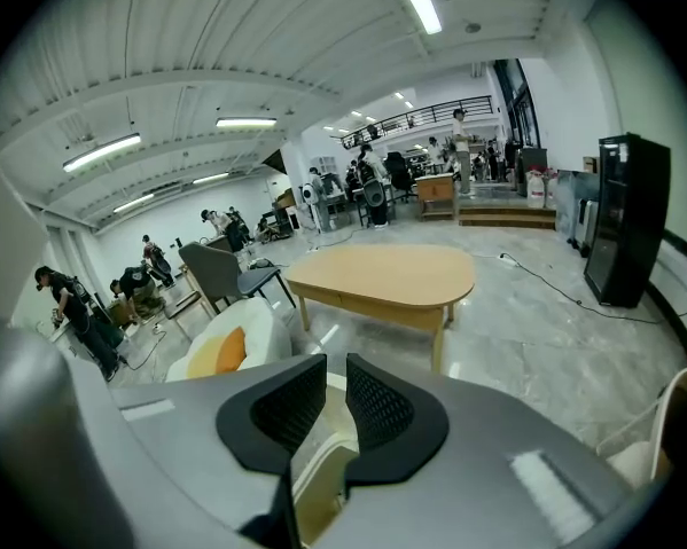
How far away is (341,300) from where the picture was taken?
2.467 ft

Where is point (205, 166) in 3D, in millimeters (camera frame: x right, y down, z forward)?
(-3790, -2994, 3483)

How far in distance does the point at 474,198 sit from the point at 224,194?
21.308 ft

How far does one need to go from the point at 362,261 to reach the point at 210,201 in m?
5.782

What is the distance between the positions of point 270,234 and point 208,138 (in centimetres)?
294.2

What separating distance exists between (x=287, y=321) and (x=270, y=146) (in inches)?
202.78

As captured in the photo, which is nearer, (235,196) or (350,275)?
(350,275)

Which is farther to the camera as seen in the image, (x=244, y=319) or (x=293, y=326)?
(x=293, y=326)

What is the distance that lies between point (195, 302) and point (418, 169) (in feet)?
15.915

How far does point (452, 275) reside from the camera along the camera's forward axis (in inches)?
22.50

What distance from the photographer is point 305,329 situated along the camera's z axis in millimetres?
1170

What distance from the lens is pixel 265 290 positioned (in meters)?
1.965

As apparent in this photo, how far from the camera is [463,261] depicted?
0.629 meters

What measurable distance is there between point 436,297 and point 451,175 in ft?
8.862

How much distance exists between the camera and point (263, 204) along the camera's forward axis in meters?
5.284

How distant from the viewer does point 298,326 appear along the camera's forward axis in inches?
48.51

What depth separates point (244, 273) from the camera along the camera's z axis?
4.148 feet

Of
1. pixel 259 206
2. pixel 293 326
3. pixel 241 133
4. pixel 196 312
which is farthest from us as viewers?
pixel 259 206

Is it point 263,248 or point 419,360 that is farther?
point 263,248

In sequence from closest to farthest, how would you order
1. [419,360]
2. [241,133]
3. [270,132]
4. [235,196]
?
[419,360] < [241,133] < [270,132] < [235,196]

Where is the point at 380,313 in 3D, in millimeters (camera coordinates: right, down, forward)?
(140, 149, 644)

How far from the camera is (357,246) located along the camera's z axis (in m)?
1.101

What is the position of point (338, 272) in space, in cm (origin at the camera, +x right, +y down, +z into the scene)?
(-2.2, -1.1, 83.6)
